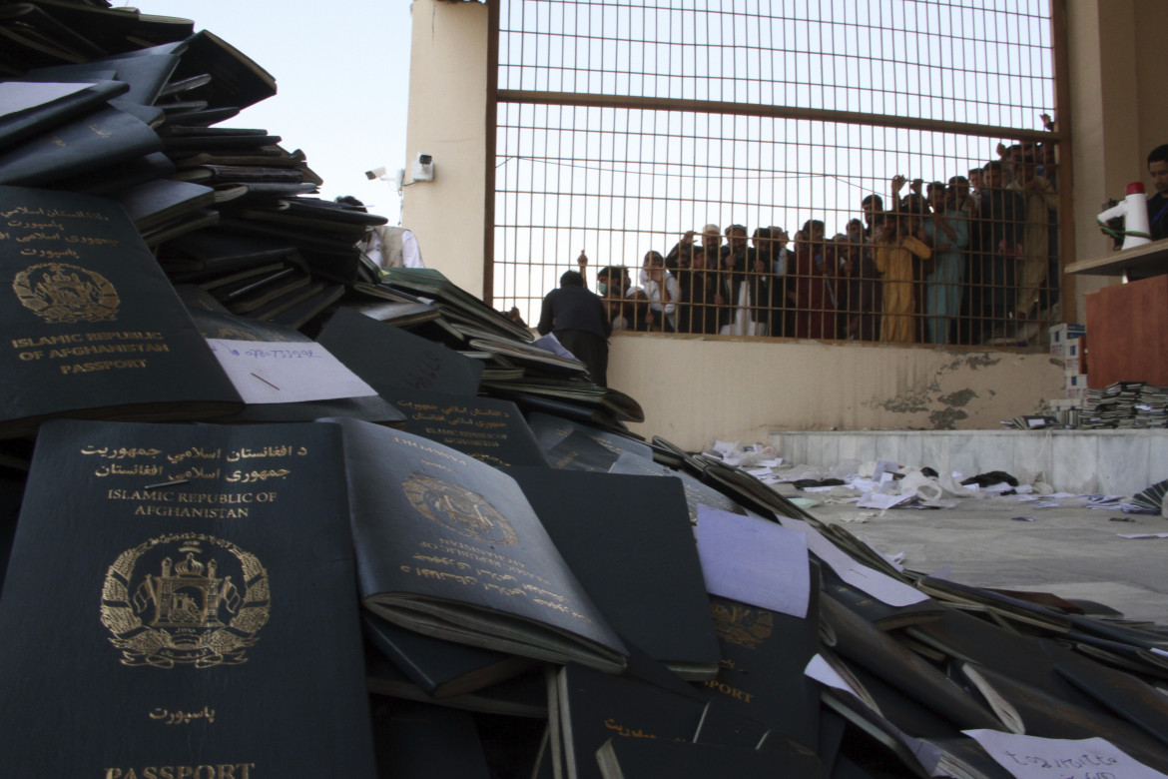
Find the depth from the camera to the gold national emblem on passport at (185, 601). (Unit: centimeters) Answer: 31.8cm
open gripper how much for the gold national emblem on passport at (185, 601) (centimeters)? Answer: 3.8cm
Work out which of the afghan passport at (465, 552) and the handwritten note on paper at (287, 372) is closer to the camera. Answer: the afghan passport
